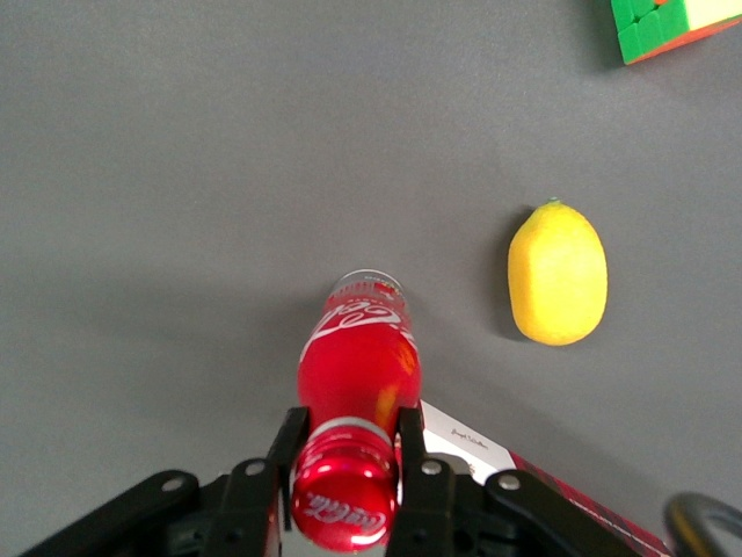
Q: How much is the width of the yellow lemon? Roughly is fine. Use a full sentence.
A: To grasp the yellow lemon, the gripper must open about 54 mm.
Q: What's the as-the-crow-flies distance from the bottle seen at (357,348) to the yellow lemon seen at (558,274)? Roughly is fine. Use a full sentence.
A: The 3D distance between the bottle and the yellow lemon comes to 132 mm.
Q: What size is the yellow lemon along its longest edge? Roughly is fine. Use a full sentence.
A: Tip to tip, the yellow lemon measures about 84 mm.
